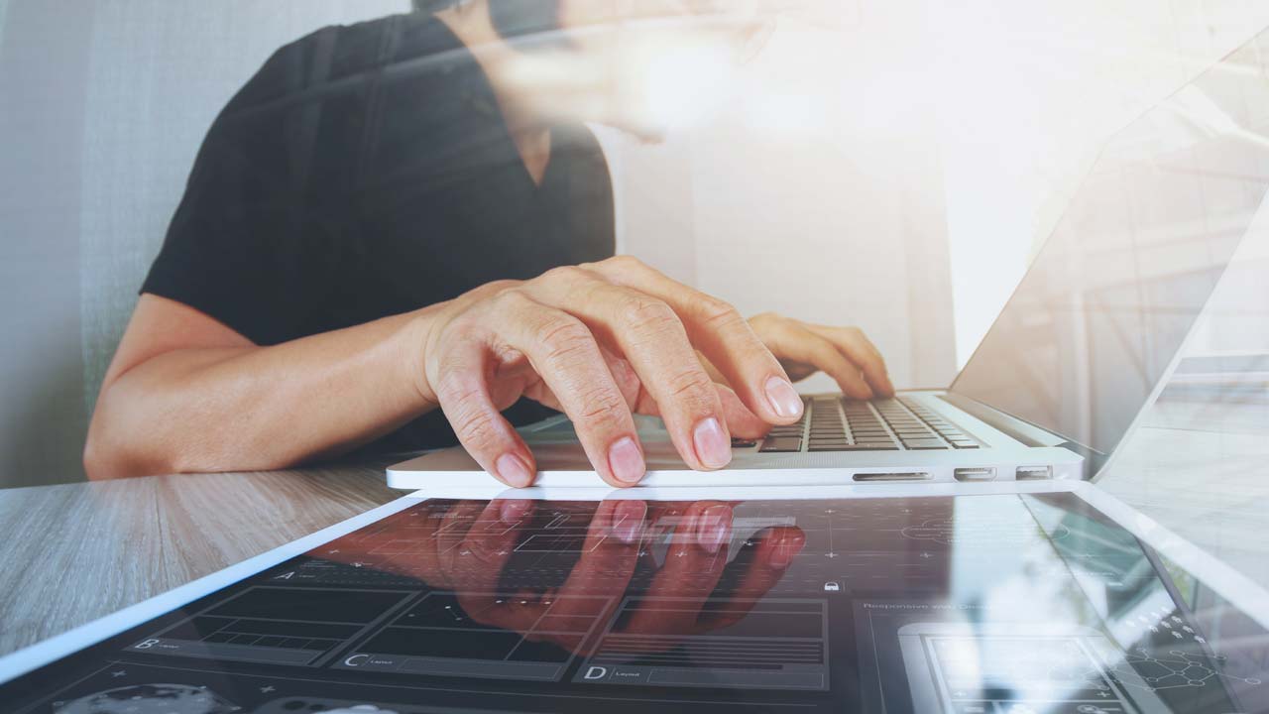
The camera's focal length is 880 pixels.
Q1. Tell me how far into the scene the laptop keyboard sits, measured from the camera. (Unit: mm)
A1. Approx. 409 millimetres.

